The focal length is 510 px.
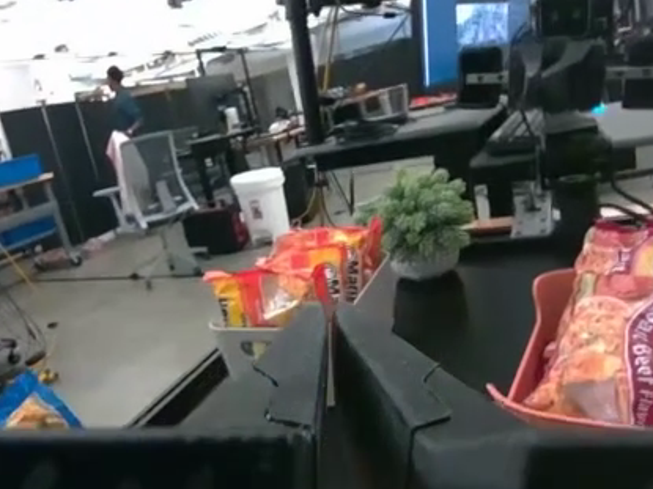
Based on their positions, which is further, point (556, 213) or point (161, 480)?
point (556, 213)

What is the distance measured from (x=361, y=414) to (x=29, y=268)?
17.605 ft

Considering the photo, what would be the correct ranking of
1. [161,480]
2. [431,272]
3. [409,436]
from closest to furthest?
1. [161,480]
2. [409,436]
3. [431,272]

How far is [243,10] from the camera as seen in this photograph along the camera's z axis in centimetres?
487.8

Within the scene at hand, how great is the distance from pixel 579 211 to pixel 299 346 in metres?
0.695

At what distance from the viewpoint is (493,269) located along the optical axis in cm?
67.8

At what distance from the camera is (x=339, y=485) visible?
36.2 cm

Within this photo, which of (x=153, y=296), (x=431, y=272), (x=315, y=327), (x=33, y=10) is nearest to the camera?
(x=315, y=327)

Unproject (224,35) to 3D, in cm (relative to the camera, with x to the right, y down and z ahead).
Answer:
(-102.4, -208.4, 495.6)

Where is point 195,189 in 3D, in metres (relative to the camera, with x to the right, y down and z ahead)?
(-1.201, -0.504, 4.576)

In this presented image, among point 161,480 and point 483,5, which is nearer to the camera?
point 161,480

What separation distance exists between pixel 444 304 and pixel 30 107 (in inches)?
208.17

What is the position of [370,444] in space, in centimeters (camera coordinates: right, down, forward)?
(0.6, 2.9, 7.5)

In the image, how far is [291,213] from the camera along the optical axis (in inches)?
170.09

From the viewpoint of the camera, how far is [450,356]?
499mm

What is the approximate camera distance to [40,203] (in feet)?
15.460

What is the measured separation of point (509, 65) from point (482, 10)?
2.412ft

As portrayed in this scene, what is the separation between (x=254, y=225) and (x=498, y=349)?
3.819 meters

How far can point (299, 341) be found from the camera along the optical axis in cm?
8.4

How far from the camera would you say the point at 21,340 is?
3.150m

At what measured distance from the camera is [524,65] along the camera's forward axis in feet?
1.563

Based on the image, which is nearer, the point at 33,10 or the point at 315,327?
the point at 315,327

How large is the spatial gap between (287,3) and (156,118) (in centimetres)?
412.7
